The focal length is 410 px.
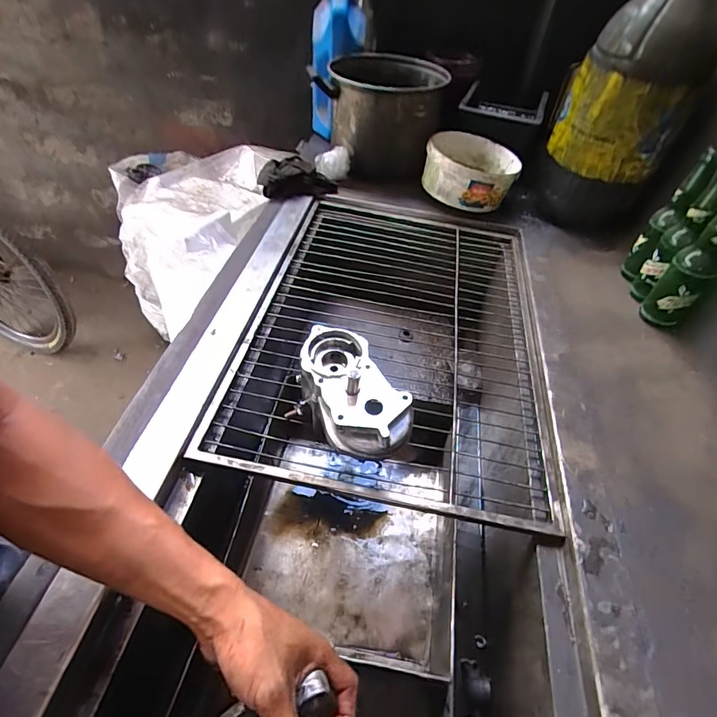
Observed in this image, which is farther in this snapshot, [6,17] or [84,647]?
[6,17]

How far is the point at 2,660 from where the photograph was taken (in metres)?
0.333

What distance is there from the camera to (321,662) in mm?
337

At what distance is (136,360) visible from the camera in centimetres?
174.5

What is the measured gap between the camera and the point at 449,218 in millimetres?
864

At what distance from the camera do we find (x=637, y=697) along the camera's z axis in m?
0.345

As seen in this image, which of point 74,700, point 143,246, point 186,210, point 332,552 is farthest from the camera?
point 186,210

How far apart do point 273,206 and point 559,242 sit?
597mm

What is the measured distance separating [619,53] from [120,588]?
0.977 m

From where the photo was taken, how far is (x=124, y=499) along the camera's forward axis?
12.46 inches

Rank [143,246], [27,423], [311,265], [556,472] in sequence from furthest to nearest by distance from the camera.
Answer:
[143,246] → [311,265] → [556,472] → [27,423]

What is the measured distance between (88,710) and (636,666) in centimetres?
47.0

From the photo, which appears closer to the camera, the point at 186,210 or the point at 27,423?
the point at 27,423

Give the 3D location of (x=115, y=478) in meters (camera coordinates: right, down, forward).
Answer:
(-0.191, 0.094, 0.320)

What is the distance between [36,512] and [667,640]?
1.785ft

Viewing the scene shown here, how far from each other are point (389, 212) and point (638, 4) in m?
0.500

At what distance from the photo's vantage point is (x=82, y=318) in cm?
185.0

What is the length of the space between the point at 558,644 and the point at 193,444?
43.0 centimetres

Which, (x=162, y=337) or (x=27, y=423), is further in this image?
(x=162, y=337)

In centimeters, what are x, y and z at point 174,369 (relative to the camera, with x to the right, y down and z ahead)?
(-24.2, 1.4, 53.4)

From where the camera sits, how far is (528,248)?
83.6 cm

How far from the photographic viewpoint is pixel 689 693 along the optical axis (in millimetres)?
347

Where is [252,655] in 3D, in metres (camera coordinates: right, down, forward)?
(-0.078, 0.220, 0.300)
